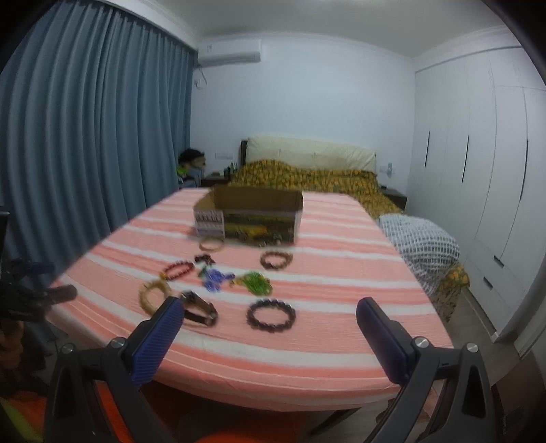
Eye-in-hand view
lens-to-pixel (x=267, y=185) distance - 2.28 meters.
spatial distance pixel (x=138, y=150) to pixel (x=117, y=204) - 0.56 meters.
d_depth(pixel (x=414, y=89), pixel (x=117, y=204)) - 0.47 meters.
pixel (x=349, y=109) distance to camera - 2.23 meters.
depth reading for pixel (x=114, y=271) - 0.39 meters.
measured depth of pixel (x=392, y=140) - 2.32 meters.
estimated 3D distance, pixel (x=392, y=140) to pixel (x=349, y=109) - 0.74 meters.
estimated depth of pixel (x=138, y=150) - 1.57 meters.
